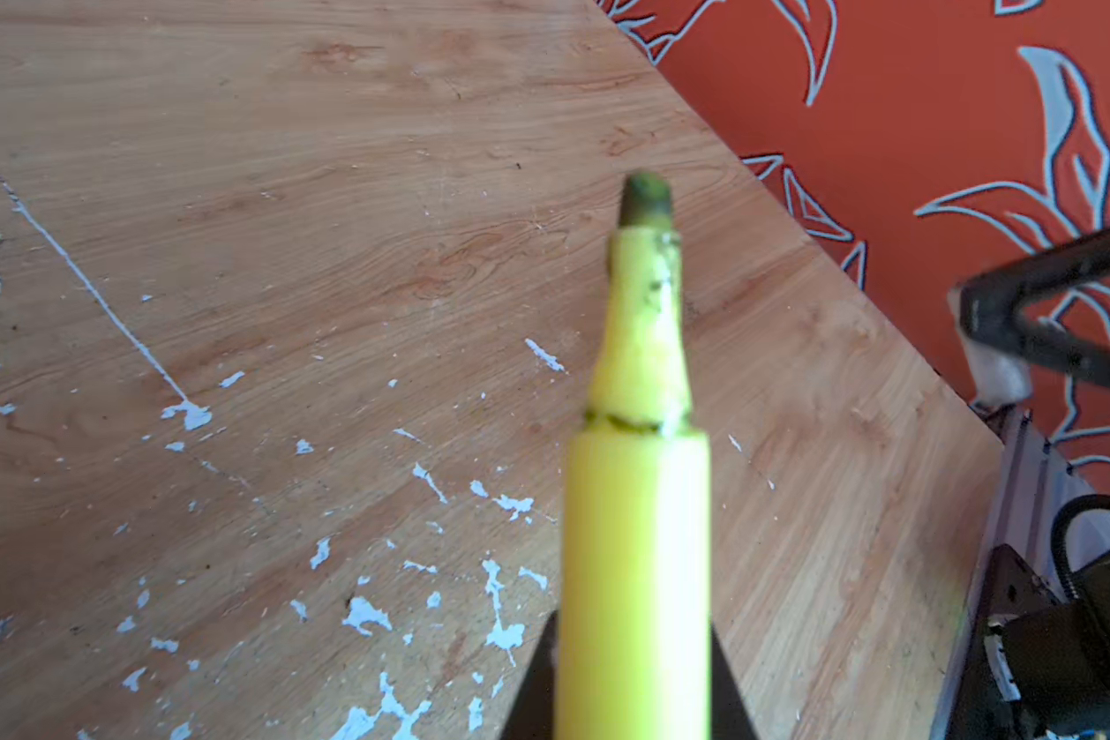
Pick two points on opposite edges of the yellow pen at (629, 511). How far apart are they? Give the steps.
Actual span ≈ 1.4 cm
Endpoints: (564, 511), (710, 512)
Apparent span = √((710 − 564)² + (512 − 511)²) = 146 px
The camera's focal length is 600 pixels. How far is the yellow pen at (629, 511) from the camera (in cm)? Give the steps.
Distance from the camera = focal length × actual span / apparent span = 600 × 1.4 / 146 = 5.8 cm
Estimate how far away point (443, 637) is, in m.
0.247
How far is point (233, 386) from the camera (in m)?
0.264
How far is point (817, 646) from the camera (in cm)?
33.4
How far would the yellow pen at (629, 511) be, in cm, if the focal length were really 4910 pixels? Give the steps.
Distance from the camera = focal length × actual span / apparent span = 4910 × 1.4 / 146 = 47.1 cm
